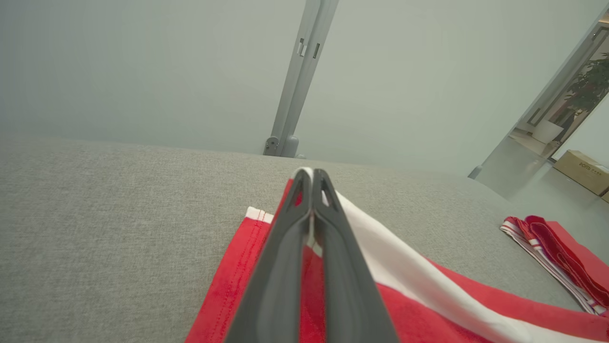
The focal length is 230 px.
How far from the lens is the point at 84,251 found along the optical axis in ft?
0.504

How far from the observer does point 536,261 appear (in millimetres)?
325

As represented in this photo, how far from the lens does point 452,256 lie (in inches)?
10.70

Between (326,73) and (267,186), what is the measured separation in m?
0.437

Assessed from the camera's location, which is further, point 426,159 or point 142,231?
point 426,159

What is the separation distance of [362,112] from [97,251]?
685 mm

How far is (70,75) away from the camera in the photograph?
432 mm

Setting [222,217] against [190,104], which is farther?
[190,104]

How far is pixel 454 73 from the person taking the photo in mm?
731

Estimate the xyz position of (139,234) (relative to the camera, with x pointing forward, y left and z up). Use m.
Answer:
(0.177, 0.129, -0.055)

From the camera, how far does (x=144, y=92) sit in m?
0.495

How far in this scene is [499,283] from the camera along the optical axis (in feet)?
0.849

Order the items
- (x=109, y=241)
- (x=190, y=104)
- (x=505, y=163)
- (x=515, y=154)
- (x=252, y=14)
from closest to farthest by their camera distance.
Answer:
(x=109, y=241) < (x=252, y=14) < (x=190, y=104) < (x=505, y=163) < (x=515, y=154)

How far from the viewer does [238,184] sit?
264 millimetres

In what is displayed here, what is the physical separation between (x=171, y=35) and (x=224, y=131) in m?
0.237

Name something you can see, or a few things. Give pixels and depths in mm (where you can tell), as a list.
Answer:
- cardboard box (582, 172)
- grey metal post (297, 81): 599 mm

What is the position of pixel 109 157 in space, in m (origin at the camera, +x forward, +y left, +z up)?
(0.239, 0.208, 0.006)

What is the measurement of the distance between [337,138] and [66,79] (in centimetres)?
66.6
